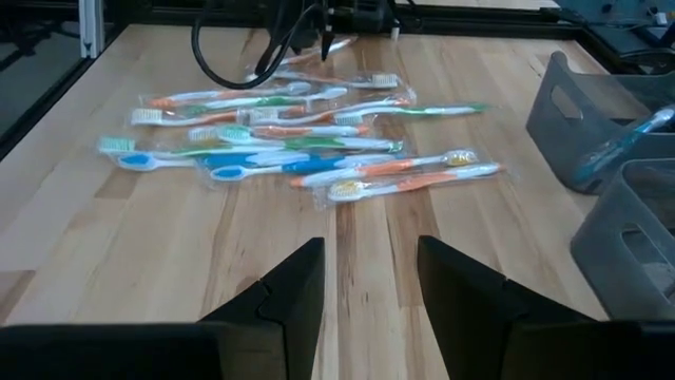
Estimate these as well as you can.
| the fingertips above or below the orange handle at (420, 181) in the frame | below |
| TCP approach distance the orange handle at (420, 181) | 21.3 centimetres |
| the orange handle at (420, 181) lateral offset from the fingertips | right: 6.3 centimetres |
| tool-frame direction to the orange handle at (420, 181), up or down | down |
